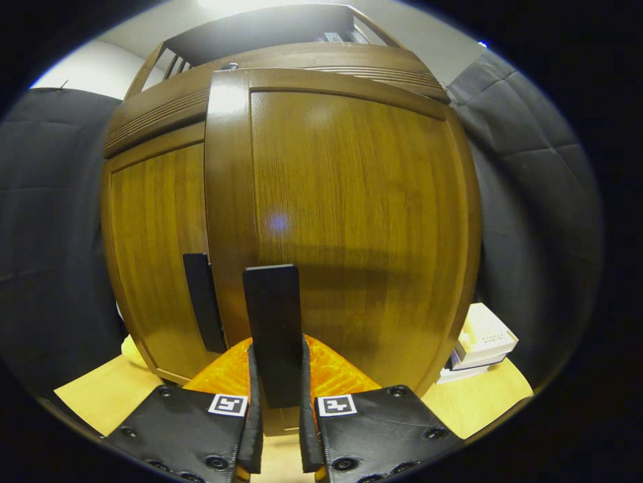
1. I need to know which of point (275,302) and point (173,290) is farther from the camera. Format: JSON
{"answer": "point (173,290)"}
2. Camera distance of point (365,125) in cm? Format: JSON
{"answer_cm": 17.7}
3. How far does the camera sit from point (359,306) in cm? Format: JSON
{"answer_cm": 20.2}
4. How much farther than point (350,386) is point (198,302) from the camera in cm? Format: JSON
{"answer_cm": 13.8}
